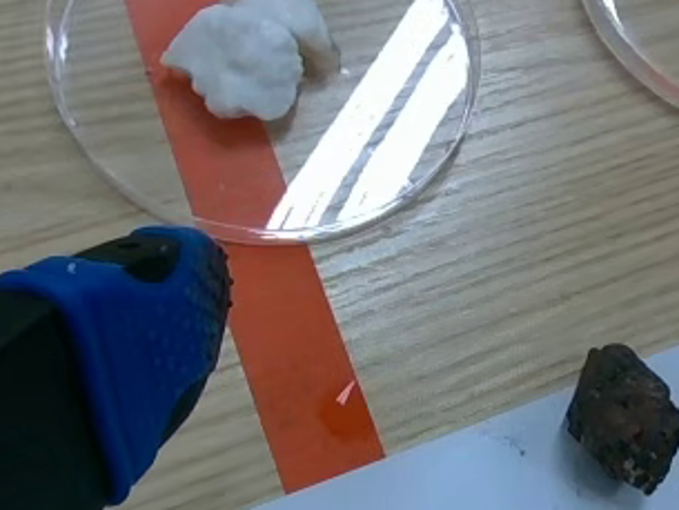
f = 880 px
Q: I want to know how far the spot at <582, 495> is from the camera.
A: 16.8 cm
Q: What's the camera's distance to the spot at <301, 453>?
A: 16.9 cm
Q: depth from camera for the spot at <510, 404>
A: 17.5 cm
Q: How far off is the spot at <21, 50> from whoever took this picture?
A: 19.8 cm
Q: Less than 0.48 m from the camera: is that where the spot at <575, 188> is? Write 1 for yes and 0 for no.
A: 1
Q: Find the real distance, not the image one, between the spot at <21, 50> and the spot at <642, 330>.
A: 14.6 cm
